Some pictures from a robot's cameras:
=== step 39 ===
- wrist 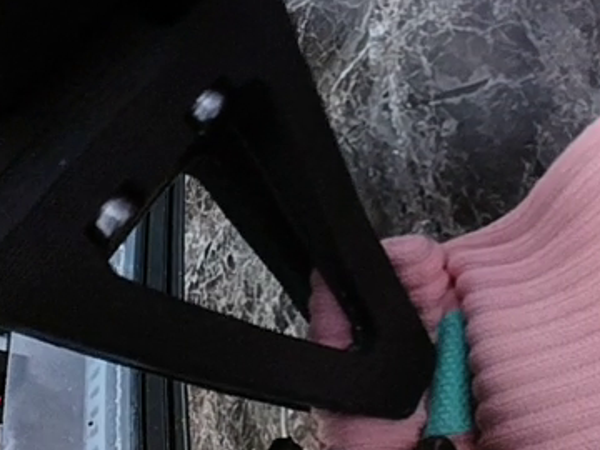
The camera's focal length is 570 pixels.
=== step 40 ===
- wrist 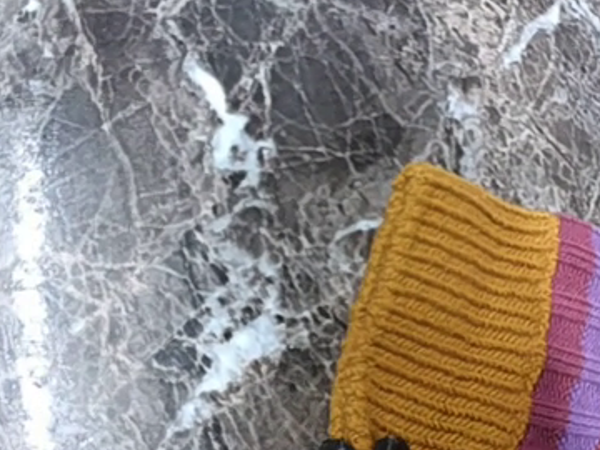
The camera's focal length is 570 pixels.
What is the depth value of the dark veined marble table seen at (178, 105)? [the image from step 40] Approximately 4.6 inches
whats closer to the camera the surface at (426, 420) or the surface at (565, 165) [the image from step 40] The surface at (426, 420)
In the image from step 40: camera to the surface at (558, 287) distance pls Approximately 4.4 inches
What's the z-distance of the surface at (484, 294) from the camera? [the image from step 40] Approximately 4.3 inches
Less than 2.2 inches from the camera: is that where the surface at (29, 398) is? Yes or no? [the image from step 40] No
